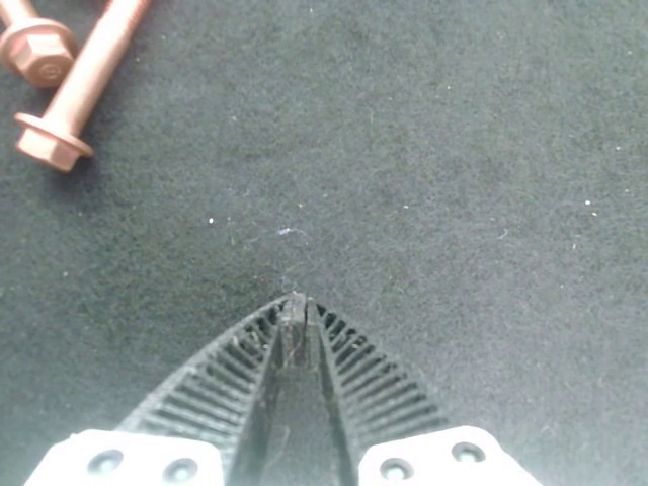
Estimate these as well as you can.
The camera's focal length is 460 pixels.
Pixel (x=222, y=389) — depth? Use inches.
3.7 inches
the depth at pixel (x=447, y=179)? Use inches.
5.7 inches
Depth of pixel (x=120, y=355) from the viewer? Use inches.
5.5 inches
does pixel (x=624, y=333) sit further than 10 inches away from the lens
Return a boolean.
False
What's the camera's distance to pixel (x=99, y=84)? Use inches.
5.5 inches
